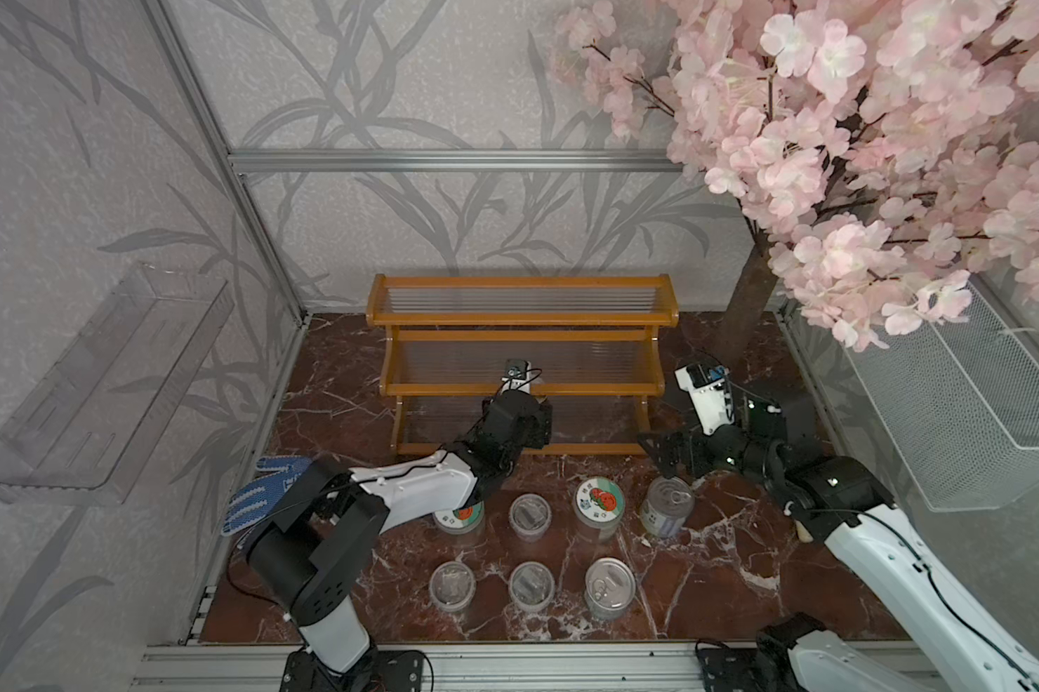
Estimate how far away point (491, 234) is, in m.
1.120
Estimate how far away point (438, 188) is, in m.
1.032
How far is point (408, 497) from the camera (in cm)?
53.4
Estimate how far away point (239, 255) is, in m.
1.033
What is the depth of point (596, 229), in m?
1.113
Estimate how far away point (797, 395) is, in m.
0.551
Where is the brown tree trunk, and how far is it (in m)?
(737, 331), 0.915 m
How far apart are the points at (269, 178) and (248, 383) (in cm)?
41.6
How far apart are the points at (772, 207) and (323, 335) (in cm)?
97.6
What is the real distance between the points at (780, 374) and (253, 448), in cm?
111.7
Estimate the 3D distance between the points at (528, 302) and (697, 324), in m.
0.399
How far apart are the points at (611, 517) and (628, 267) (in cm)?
59.9
